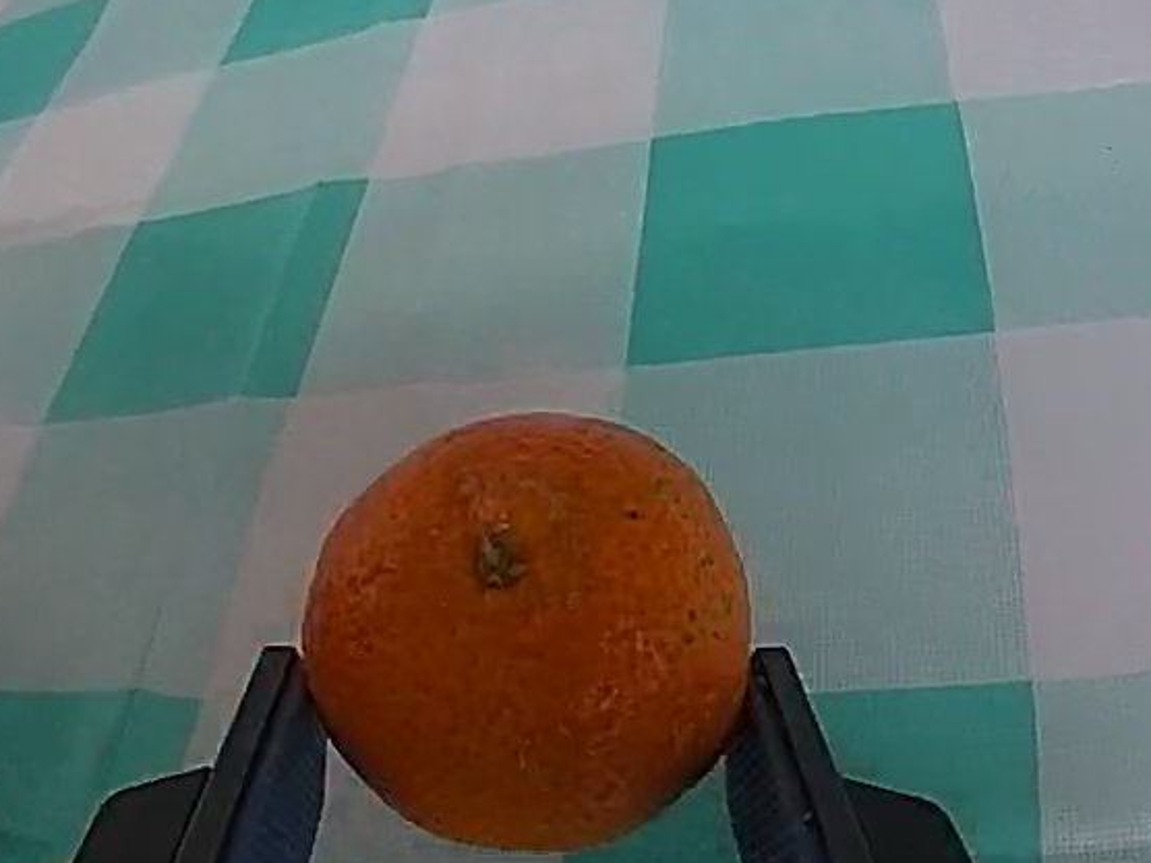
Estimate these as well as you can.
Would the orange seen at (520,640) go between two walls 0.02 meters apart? no
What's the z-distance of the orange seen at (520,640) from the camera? around 0.10 meters
